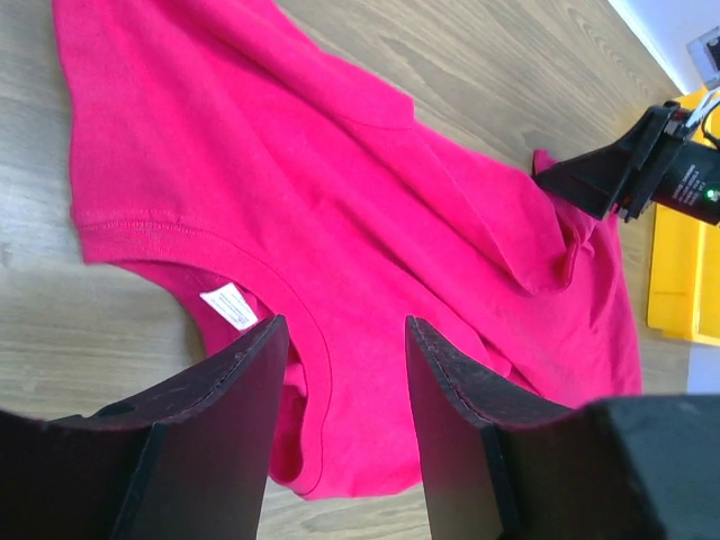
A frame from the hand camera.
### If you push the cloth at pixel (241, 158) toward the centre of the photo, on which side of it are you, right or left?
left

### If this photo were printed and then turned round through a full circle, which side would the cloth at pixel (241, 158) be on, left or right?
left

